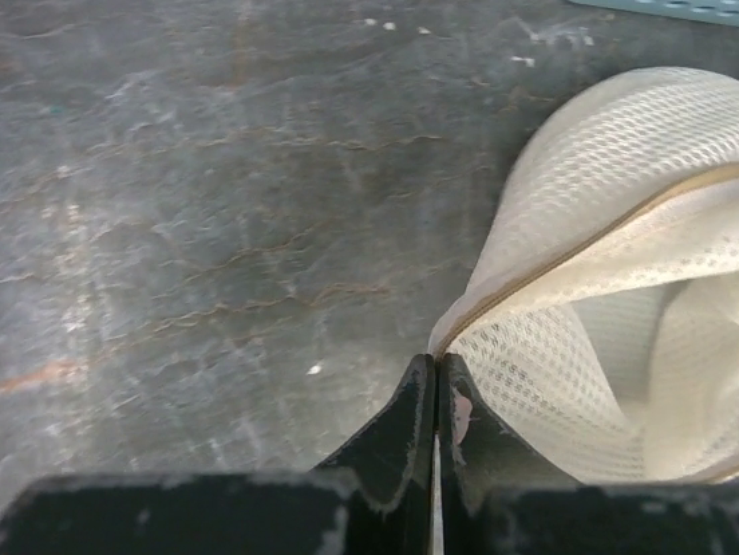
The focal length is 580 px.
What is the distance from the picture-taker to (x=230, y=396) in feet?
0.72

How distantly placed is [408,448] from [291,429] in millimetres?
150

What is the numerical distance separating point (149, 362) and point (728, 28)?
29.5 cm

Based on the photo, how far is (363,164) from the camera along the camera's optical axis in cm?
22.3

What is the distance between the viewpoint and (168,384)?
8.43 inches

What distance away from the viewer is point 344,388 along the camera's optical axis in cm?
23.2

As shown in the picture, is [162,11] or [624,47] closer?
[162,11]

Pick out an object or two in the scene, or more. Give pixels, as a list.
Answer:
- mesh [617, 282]

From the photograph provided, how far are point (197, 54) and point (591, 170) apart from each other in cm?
13.6

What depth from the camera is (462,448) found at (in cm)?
8.5

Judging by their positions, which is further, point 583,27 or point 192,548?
point 583,27

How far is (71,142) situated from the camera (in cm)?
19.7

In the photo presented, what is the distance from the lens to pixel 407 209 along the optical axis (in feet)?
0.75

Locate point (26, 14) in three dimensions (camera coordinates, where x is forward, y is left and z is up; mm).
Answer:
(190, 102, 79)

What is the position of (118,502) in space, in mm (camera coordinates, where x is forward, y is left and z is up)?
(35, 14, -13)

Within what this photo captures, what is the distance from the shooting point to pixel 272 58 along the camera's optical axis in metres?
0.21

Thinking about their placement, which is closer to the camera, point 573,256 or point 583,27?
point 573,256

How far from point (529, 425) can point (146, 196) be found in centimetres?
14.6
